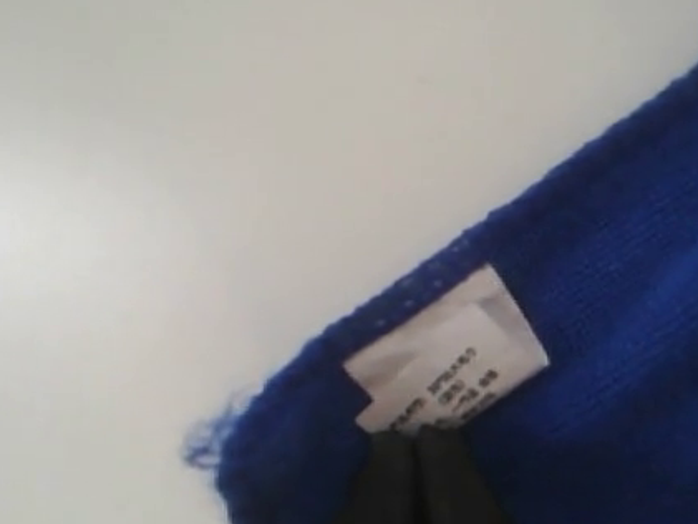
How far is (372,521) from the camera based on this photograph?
0.090 m

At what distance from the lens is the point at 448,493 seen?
95 mm

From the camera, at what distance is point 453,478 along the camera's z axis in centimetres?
9.9

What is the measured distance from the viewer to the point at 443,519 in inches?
3.51
